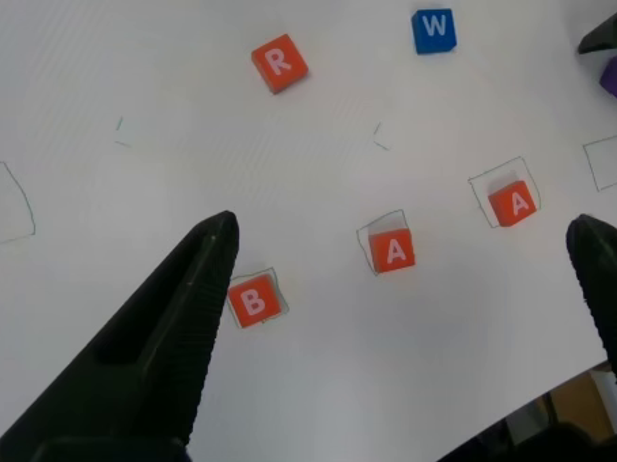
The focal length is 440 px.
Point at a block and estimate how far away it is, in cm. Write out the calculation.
Position in the image: (279, 60)
Edges: (268, 43), (291, 83)
Apparent span = √((291 - 268)² + (83 - 43)²) = 46 px
True span ≈ 3.1 cm
Depth = focal length × true span / apparent span = 440 × 3.1 / 46 = 29.7 cm
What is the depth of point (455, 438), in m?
0.372
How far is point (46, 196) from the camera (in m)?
0.288
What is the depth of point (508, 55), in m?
0.380
